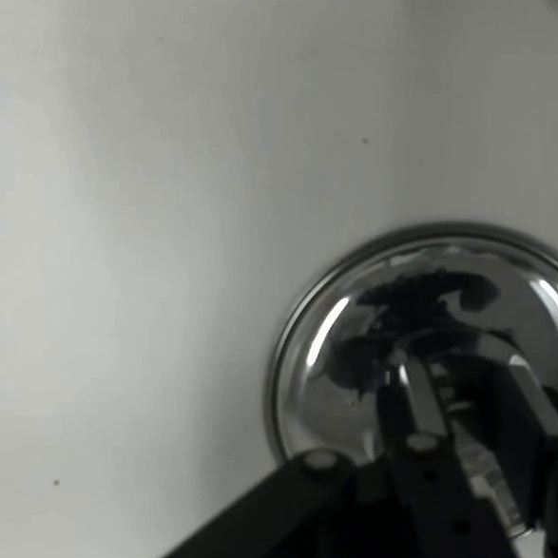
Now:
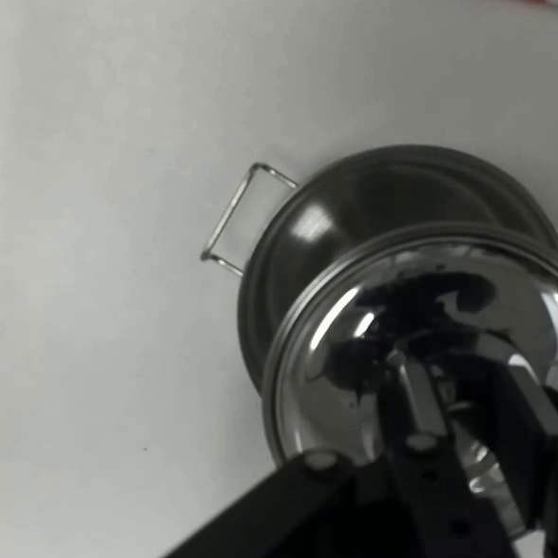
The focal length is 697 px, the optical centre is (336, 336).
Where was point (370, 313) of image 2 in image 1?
moved
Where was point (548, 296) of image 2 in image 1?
moved
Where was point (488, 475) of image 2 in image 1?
moved
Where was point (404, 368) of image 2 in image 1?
moved
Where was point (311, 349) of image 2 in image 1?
moved
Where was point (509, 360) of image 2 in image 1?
moved
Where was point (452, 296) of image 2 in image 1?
moved
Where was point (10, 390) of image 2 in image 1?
out of view
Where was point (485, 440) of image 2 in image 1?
on the gripper
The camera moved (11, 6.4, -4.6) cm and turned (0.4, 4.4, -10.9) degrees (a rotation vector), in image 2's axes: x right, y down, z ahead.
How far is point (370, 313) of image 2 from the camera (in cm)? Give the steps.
Same point in image 1: it moved, so can't triangulate
Depth ≈ 17.2 cm
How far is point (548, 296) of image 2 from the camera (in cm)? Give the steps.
Same point in image 1: it moved, so can't triangulate
Depth ≈ 17.3 cm
